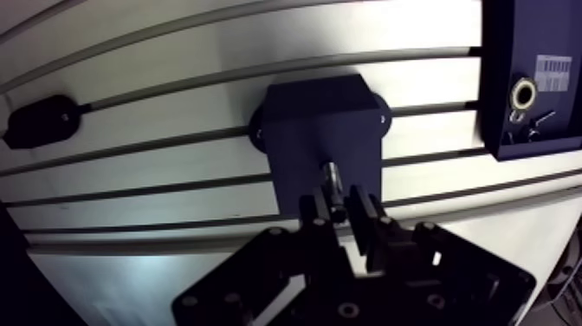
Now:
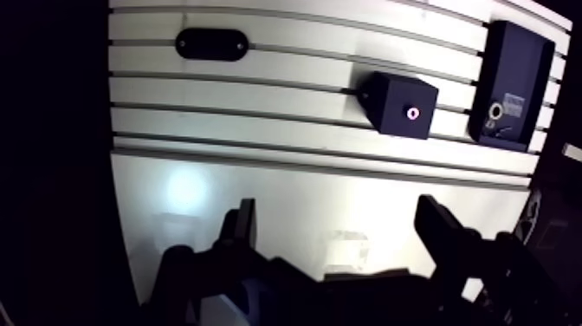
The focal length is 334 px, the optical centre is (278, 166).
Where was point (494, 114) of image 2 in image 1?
[522, 99]
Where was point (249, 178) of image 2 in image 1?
[161, 264]
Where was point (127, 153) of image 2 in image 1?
[39, 251]
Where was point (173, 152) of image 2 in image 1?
[77, 243]
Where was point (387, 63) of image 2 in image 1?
[293, 64]
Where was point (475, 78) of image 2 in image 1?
[477, 42]
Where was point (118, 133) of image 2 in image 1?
[26, 231]
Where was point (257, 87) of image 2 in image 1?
[115, 159]
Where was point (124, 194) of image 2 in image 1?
[60, 286]
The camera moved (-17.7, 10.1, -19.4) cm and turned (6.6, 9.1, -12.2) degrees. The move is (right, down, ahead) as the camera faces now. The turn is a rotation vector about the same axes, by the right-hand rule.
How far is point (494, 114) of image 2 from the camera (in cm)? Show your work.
In image 1: (522, 99)
Lens distortion: too large to triangulate
Depth by eye ≈ 47.2 cm
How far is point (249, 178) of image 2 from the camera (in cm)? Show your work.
In image 1: (161, 264)
Lens distortion: too large to triangulate
Depth by eye ≈ 52.1 cm
